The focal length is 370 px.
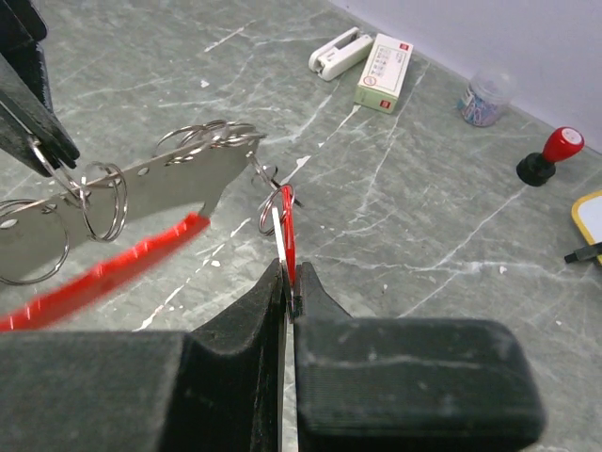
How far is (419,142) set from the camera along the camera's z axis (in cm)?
48.9

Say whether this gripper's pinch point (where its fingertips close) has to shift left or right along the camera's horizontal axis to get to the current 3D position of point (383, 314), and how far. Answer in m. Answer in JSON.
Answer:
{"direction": "right", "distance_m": 0.079}

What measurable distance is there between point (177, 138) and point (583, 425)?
20.54 inches

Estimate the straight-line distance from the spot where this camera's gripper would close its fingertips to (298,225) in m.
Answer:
0.262

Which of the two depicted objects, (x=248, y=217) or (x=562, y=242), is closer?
(x=248, y=217)

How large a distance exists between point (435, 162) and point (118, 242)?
386 millimetres

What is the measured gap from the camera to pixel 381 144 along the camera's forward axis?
0.480 meters

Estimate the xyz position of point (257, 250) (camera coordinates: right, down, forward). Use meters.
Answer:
(-0.054, 0.029, 0.391)

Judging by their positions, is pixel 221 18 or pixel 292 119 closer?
pixel 292 119

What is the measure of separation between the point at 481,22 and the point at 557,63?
0.382 ft

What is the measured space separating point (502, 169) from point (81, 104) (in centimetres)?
54.5

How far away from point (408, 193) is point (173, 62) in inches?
14.33

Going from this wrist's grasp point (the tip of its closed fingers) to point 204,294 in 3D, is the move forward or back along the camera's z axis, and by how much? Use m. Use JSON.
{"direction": "forward", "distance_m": 0.214}

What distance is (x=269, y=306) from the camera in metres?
0.095

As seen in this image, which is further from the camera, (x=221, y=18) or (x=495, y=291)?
(x=221, y=18)

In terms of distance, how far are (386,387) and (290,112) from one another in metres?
0.485

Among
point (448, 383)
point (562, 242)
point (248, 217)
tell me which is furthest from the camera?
point (562, 242)

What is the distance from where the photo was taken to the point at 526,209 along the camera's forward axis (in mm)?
458

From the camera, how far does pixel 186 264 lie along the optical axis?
0.375m

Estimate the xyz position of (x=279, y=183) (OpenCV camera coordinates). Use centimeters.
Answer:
(-3.3, -4.7, 43.4)

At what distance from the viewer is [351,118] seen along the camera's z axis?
49.5 centimetres

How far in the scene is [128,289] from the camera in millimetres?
357

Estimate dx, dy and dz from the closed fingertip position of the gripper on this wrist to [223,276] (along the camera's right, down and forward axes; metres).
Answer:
(-0.082, 0.037, 0.224)

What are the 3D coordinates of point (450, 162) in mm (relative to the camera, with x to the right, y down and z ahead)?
(185, -79, 479)

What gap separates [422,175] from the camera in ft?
1.521

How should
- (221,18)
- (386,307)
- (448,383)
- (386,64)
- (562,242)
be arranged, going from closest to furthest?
(448,383)
(386,307)
(562,242)
(386,64)
(221,18)

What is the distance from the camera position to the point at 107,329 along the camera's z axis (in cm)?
33.8
